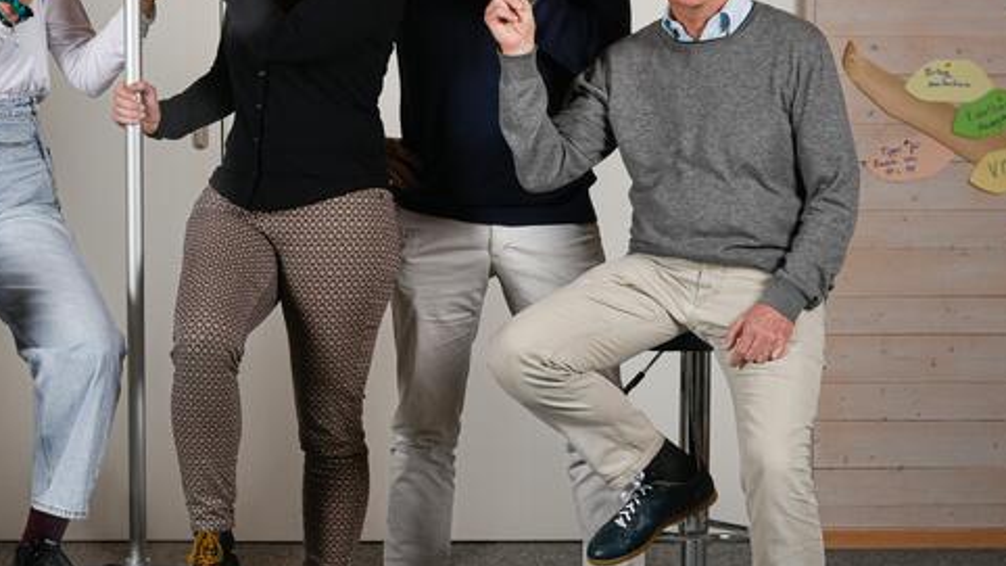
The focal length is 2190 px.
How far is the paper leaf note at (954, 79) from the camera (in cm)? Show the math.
Endpoints: (904, 82), (994, 82)
Real size: about 19.8 cm
Size in the image = 994 - 904 = 90 px
Depth = focal length * real size / size in the image = 2190 * 19.8 / 90 = 481.8 cm
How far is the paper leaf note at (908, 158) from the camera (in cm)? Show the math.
Endpoints: (863, 166), (954, 154)
Real size: about 20.2 cm
Size in the image = sqrt((954 - 863)^2 + (166 - 154)^2) = 92 px
Depth = focal length * real size / size in the image = 2190 * 20.2 / 92 = 480.8 cm
